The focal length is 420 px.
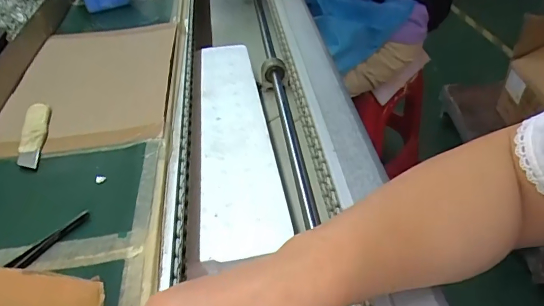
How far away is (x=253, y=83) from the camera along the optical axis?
0.62 m

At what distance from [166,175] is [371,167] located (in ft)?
0.62

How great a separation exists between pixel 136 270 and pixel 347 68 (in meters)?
0.72

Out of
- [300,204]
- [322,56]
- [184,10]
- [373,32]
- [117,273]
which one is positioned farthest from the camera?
[373,32]

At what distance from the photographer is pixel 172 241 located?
342 mm

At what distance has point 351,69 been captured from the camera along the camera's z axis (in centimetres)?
92.2

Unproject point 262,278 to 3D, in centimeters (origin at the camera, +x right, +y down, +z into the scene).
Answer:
(-0.5, 6.3, 21.0)

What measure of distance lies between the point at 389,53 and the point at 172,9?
1.534 ft

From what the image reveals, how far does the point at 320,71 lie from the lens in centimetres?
50.9

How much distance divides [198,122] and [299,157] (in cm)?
14.0

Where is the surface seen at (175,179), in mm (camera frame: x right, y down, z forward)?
(-91, 25, 396)

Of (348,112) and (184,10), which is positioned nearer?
(348,112)

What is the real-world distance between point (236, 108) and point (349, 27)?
0.41m

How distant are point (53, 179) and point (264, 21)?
0.57 metres

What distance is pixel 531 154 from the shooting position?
0.29 meters

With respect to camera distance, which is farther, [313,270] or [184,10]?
[184,10]

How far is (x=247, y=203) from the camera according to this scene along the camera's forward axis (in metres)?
0.44

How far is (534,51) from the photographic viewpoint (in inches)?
47.70

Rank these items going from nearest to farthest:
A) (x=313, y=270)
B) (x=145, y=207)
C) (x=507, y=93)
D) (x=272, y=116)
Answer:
(x=313, y=270), (x=145, y=207), (x=272, y=116), (x=507, y=93)

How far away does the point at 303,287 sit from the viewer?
209mm

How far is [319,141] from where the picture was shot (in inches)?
16.68

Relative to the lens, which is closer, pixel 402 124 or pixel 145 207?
pixel 145 207

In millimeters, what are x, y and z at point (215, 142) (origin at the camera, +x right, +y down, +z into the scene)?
(-70, -13, 515)
